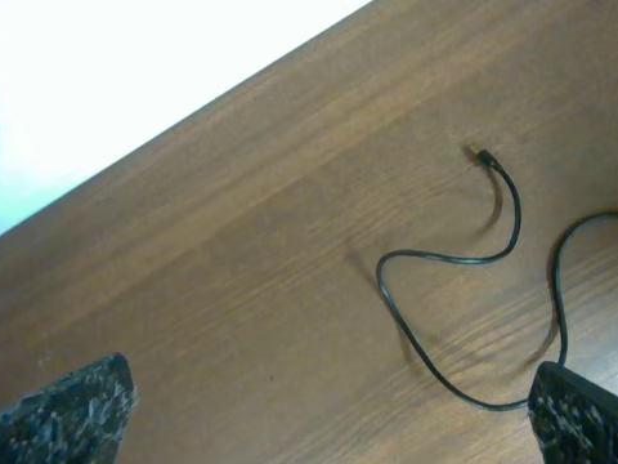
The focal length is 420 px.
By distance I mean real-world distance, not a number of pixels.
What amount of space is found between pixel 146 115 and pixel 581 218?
1.607ft

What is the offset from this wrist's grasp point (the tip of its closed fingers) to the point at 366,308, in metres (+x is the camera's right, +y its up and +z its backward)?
(0.055, -0.047, -0.344)

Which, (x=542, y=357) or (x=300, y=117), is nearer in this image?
(x=542, y=357)

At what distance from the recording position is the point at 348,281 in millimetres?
448

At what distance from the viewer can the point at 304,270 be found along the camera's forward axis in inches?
18.12

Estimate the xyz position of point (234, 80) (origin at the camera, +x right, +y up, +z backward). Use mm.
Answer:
(-89, 185, -517)

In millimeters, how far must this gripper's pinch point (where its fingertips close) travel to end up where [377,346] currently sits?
350

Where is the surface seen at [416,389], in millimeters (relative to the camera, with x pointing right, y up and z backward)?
(108, -159, -412)

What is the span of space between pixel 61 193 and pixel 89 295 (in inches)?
5.33

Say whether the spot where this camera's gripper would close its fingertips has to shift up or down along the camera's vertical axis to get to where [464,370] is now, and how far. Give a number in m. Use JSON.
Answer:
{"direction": "down", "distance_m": 0.105}

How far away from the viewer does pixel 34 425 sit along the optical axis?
6.7cm

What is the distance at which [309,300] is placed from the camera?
1.485 feet

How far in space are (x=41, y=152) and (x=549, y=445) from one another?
1.713ft

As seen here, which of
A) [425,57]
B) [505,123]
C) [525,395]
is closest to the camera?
[525,395]

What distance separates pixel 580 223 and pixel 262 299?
344 mm

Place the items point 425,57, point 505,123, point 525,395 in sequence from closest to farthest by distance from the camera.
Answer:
point 525,395 → point 505,123 → point 425,57

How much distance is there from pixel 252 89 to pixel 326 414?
382 mm

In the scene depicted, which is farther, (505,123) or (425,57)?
(425,57)

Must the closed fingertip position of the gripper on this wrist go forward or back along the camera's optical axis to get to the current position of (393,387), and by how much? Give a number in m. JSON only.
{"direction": "forward", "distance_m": 0.322}

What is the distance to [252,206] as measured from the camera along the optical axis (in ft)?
1.599

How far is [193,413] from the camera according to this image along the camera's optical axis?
1.493 ft

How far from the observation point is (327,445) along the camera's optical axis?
16.53 inches

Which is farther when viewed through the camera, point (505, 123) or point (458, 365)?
point (505, 123)

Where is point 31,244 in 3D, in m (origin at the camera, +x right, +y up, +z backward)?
(-0.341, -0.015, -0.537)

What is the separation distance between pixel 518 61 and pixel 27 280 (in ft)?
2.083

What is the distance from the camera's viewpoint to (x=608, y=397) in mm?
72

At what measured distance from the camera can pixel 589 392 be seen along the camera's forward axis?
0.243 ft
